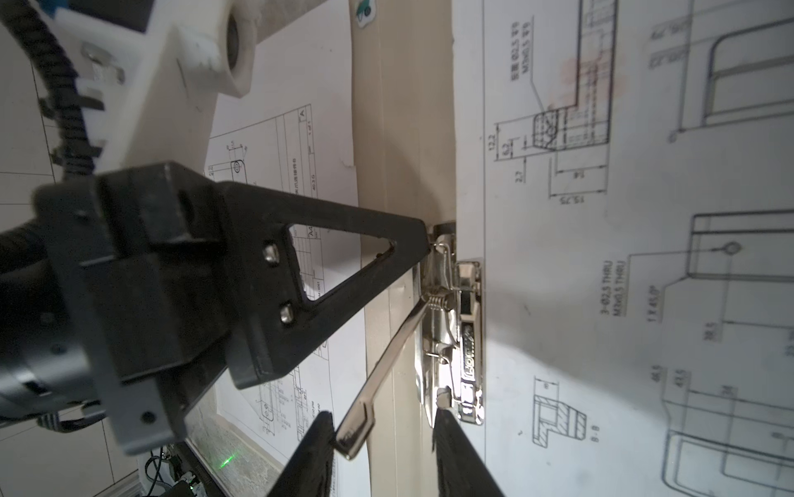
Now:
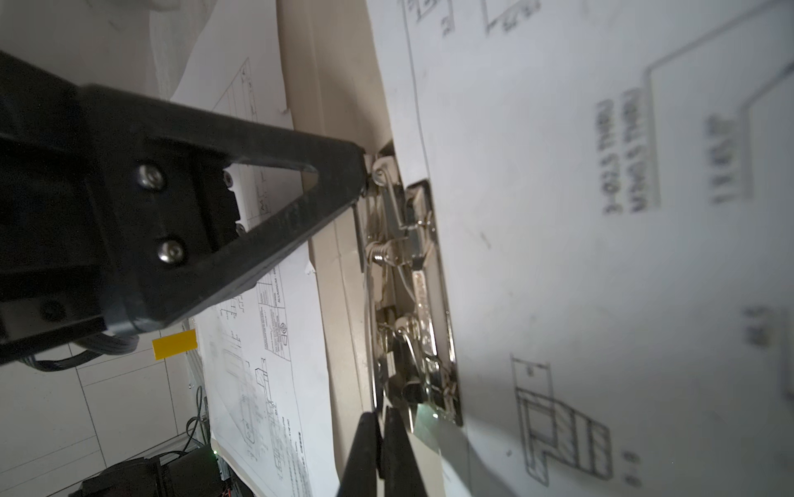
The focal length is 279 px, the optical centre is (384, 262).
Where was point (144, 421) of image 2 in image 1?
[75, 473]
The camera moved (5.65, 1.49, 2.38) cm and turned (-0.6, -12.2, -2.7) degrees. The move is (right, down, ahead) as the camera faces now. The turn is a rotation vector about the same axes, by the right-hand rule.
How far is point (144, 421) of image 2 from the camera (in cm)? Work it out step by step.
Same point in image 1: (75, 473)
Lens distortion: small, but non-square pixels can throw off triangulation
Estimated depth ≈ 64.2 cm
